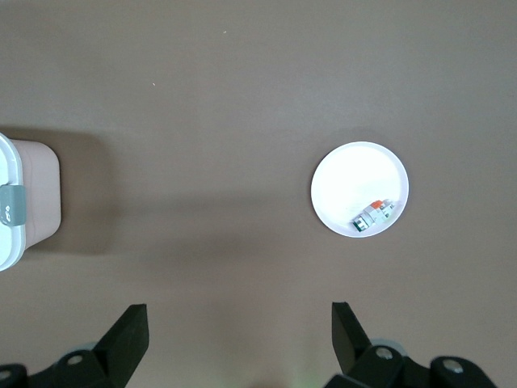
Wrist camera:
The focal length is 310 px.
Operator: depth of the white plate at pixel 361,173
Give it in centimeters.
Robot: 60.0 centimetres
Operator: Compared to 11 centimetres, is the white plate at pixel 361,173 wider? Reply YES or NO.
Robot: YES
